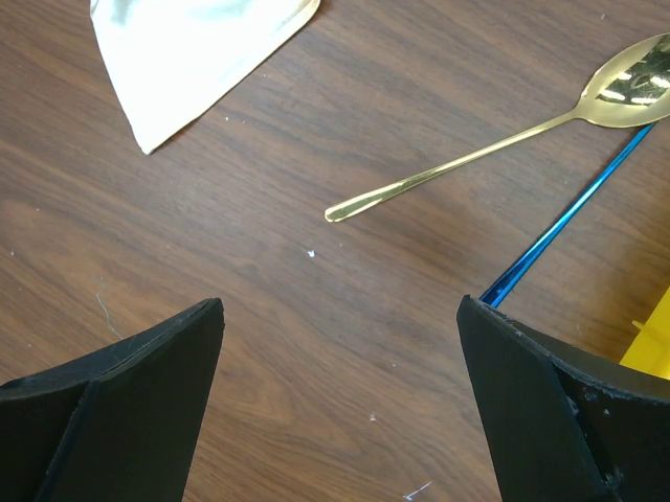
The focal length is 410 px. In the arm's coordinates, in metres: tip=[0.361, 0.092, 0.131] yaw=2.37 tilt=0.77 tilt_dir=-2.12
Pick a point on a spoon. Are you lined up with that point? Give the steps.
Spoon: pixel (626, 94)
Where the gripper would land if lowered straight down: (380, 262)
Offset right in the image ~ 0.126 m
Offset up in the image ~ 0.092 m
Image right, in the arm's axes = (cos(yaw), sin(yaw)) = (cos(2.37), sin(2.37)) = (-0.717, 0.697)
Image up, in the arm's axes = (-sin(yaw), cos(yaw)) = (-0.697, -0.717)
Move = offset right * image right + offset up * image up = 0.126 * (-0.717, 0.697) + 0.092 * (-0.697, -0.717) = (-0.154, 0.022) m
Goal = tip + move = (0.361, 0.092) + (-0.154, 0.022) = (0.207, 0.114) m
Length of the move = sqrt((-0.154)**2 + 0.022**2) = 0.156 m
Lined up (within 0.02 m)? 0.156 >= 0.02, so no
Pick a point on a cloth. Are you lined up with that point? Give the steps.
Cloth: pixel (175, 54)
Where the gripper would land if lowered straight down: (380, 262)
Offset right in the image ~ -0.137 m
Offset up in the image ~ 0.136 m
Image right, in the arm's axes = (cos(yaw), sin(yaw)) = (cos(2.37), sin(2.37)) = (-0.717, 0.697)
Image up, in the arm's axes = (-sin(yaw), cos(yaw)) = (-0.697, -0.717)
Move = offset right * image right + offset up * image up = -0.137 * (-0.717, 0.697) + 0.136 * (-0.697, -0.717) = (0.003, -0.193) m
Goal = tip + move = (0.361, 0.092) + (0.003, -0.193) = (0.364, -0.101) m
Length of the move = sqrt(0.003**2 + (-0.193)**2) = 0.193 m
Lined up (within 0.02 m)? 0.193 >= 0.02, so no
